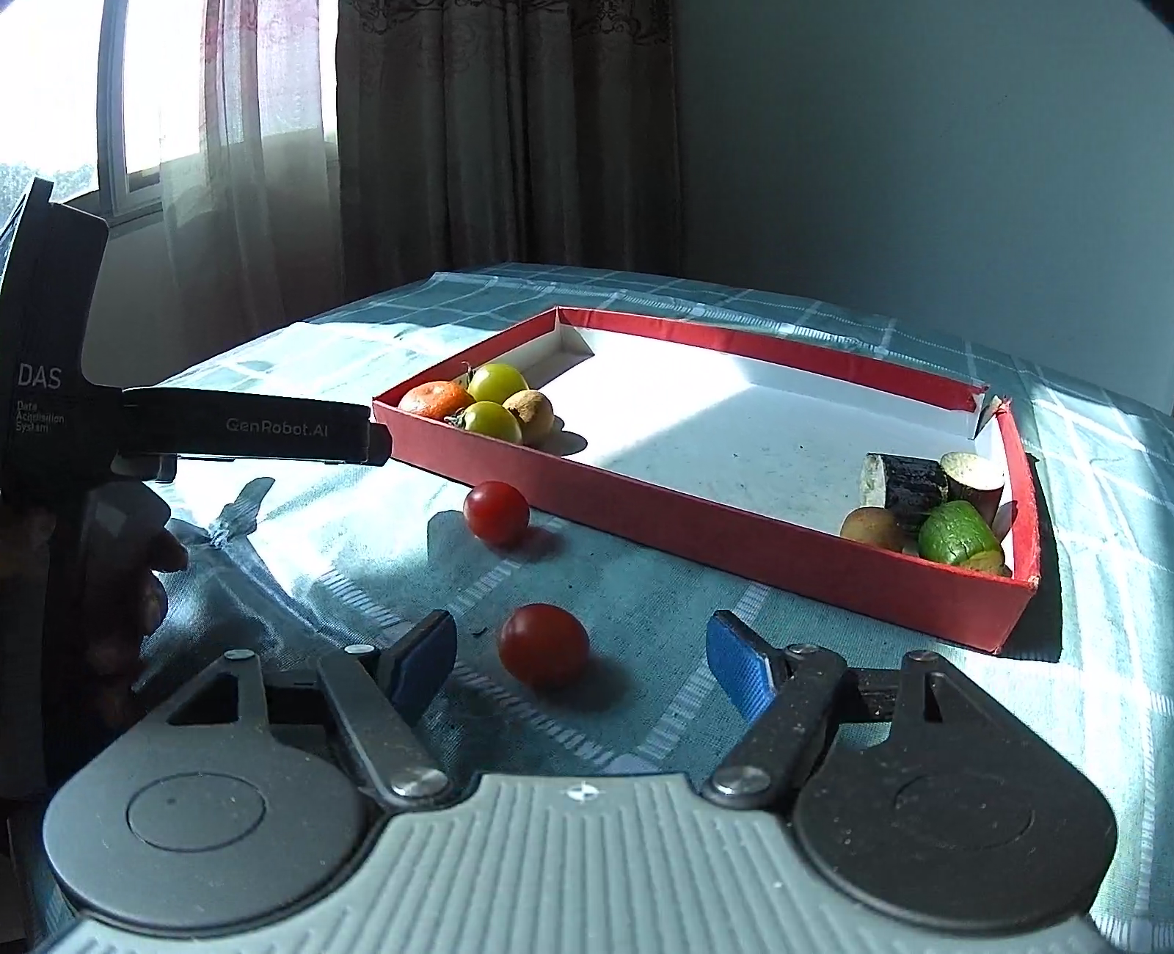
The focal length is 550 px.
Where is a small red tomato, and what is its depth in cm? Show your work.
Pixel: (544, 645)
Endpoints: (507, 619), (582, 674)
Size in the image = √((582 − 507)² + (674 − 619)²) = 93 px
Physical size ≈ 2.9 cm
Depth = focal length × physical size / size in the image = 550 × 2.9 / 93 = 17.2 cm
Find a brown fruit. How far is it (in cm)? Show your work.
Pixel: (530, 414)
Endpoints: (520, 391), (546, 440)
Size in the image = √((546 − 520)² + (440 − 391)²) = 55 px
Physical size ≈ 2.9 cm
Depth = focal length × physical size / size in the image = 550 × 2.9 / 55 = 29.0 cm
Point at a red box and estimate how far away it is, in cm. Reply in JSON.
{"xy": [698, 528], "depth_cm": 20.0}
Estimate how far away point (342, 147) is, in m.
0.75
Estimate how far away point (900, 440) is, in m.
0.28
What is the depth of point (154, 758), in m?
0.05
